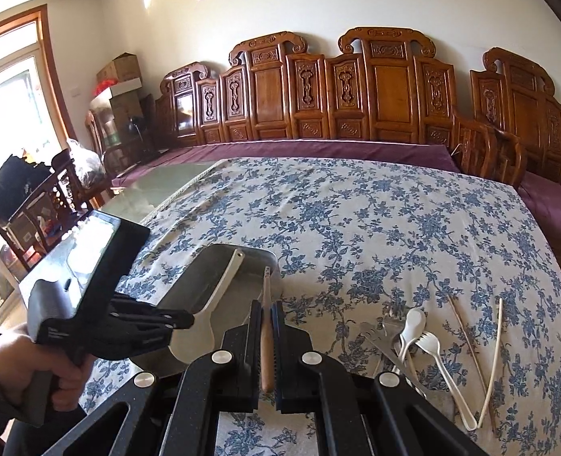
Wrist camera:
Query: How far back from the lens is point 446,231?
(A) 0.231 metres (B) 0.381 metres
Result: (B)
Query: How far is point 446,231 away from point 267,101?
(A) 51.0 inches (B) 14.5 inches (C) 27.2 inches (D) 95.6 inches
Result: (A)
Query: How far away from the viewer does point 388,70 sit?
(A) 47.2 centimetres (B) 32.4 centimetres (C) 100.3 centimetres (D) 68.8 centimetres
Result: (C)
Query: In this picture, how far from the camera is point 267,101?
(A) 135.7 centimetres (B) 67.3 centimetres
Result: (A)
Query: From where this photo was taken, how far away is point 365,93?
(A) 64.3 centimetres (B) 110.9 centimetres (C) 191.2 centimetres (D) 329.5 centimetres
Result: (B)
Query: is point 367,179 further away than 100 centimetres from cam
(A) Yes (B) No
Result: (B)
